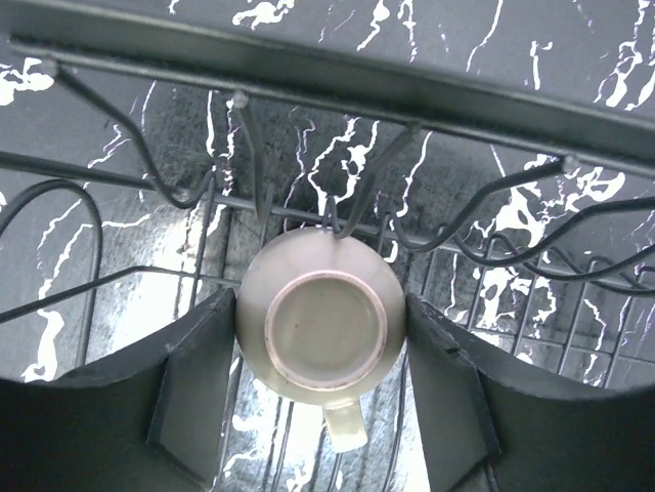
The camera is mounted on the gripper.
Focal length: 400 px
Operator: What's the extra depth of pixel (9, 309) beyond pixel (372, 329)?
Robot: 72mm farther.
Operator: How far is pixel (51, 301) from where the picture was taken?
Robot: I'd estimate 198mm.
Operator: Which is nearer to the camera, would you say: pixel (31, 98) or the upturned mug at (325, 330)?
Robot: That would be the upturned mug at (325, 330).
